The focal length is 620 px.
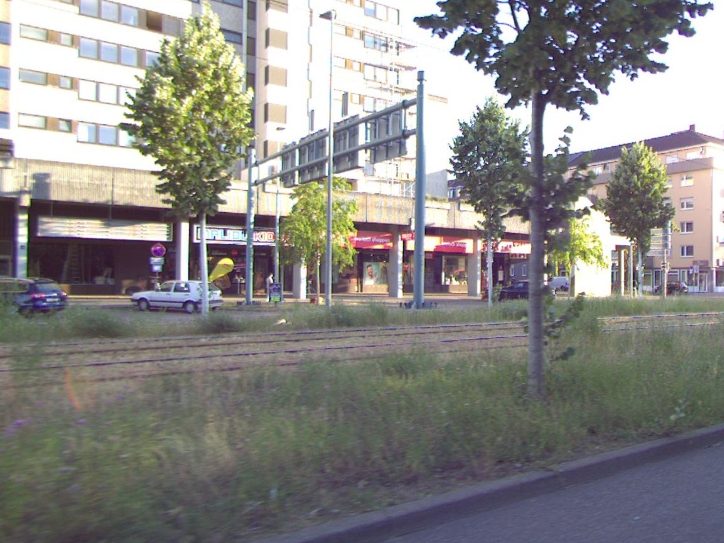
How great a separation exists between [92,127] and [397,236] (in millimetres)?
21859

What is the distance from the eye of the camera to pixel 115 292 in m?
36.2

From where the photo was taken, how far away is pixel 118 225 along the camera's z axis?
34842mm

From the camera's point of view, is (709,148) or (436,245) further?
(709,148)

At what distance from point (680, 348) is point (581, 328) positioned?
5.91ft

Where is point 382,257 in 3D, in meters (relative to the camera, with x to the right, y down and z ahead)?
(1.76, -1.12, 50.23)

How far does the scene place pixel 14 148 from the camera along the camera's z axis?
37.6 metres

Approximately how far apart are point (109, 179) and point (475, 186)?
2034 cm

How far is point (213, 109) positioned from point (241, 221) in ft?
77.4

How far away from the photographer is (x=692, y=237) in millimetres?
68450

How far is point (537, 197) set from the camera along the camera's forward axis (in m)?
6.03

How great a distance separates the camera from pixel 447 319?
17.1m

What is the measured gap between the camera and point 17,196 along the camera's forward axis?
31077mm

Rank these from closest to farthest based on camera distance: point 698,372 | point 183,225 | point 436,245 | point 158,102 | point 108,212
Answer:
point 698,372, point 158,102, point 183,225, point 108,212, point 436,245

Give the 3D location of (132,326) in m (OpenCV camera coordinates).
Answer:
(-4.83, 1.12, 14.06)

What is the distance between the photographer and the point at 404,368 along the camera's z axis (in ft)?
25.3

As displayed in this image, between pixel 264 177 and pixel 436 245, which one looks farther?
pixel 436 245

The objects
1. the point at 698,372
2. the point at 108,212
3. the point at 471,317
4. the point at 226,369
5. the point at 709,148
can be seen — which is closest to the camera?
the point at 698,372

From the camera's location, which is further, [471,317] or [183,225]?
[183,225]

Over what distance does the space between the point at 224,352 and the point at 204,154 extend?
730cm

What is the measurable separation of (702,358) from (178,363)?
23.1ft

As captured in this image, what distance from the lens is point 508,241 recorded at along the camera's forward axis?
4859 cm

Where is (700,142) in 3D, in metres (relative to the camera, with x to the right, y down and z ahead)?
(40.27, -14.81, 68.87)
